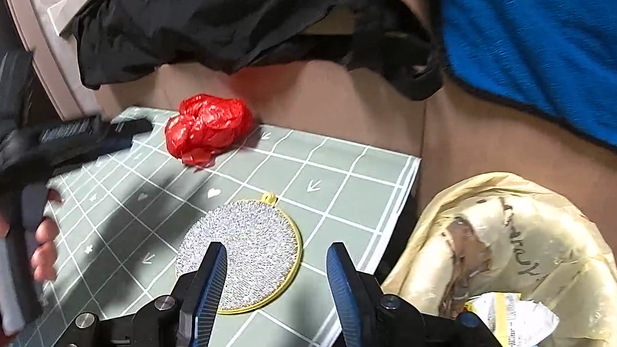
Which vertical edge of the picture, right or left, is furthest from the yellow bag @ (509, 234)?
Answer:
Left
From the viewpoint of someone looking back toward the camera, is the yellow bag @ (509, 234) on their left or right?
Answer:
Left
